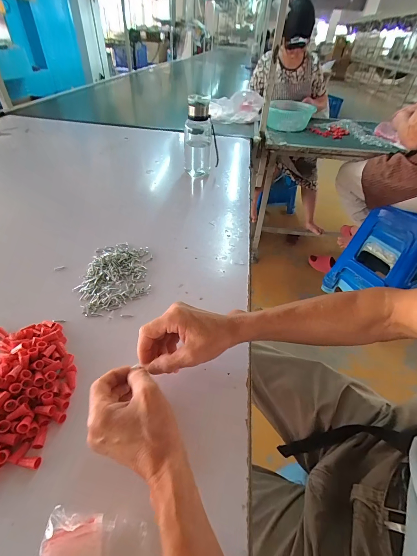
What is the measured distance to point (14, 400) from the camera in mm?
317

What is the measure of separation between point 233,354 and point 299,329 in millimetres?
105

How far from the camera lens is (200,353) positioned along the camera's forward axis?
1.050 ft

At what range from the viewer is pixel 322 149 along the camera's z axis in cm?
130.1

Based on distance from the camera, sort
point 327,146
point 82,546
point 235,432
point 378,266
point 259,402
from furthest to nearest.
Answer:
point 378,266
point 327,146
point 259,402
point 235,432
point 82,546

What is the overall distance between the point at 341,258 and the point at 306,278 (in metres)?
0.272

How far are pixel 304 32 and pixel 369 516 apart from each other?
2.419 metres

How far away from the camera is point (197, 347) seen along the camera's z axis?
0.320 meters

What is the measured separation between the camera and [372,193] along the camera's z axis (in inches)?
48.53

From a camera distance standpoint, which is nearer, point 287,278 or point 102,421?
point 102,421

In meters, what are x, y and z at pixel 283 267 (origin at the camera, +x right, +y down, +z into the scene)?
(0.473, -0.063, 1.671)

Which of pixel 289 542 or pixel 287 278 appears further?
pixel 287 278

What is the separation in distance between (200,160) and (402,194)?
892mm

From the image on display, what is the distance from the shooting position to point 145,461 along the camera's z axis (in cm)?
24.3

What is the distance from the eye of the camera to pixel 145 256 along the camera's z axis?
57.0 cm

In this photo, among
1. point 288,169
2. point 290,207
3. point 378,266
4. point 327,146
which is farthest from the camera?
point 290,207

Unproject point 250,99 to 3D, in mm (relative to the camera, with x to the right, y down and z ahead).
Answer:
(229, -975, 1448)

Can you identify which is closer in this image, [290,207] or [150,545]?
[150,545]

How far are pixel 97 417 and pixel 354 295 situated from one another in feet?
1.175

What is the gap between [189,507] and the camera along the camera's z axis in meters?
0.226

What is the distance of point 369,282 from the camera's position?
1.374 metres

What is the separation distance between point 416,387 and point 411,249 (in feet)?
2.178

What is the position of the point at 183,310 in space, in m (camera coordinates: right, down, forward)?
(-0.031, 0.040, 0.330)
